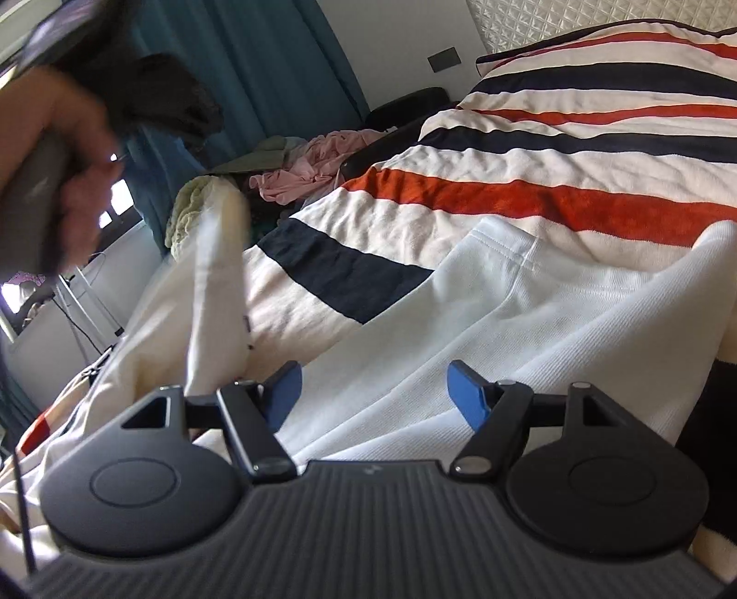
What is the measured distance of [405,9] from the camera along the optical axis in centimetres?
128.7

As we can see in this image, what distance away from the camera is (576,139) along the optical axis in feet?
1.478

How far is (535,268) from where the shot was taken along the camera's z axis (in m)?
0.233

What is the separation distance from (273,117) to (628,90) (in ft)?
5.547

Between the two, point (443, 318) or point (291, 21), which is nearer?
point (443, 318)

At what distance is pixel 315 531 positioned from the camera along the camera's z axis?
0.042 m

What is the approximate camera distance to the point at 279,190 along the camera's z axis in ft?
4.252

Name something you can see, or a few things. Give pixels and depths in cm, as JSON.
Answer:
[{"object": "striped fleece blanket", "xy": [530, 151], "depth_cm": 47.6}, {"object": "white knit garment", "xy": [483, 322], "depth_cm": 22.8}]

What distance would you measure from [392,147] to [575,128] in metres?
0.830

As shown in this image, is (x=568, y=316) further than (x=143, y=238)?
No

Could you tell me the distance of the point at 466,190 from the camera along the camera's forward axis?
1.540 ft

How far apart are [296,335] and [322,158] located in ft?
3.942

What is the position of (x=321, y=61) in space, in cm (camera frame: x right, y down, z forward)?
(-32.3, -136.4, 174.2)

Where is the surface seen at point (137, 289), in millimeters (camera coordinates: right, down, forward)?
(-1182, 12, 1419)

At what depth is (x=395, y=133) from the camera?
1.265m

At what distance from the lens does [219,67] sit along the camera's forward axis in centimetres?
142.2

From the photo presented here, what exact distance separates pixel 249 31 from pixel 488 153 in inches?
69.29

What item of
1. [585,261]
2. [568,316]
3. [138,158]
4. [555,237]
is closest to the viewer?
[568,316]
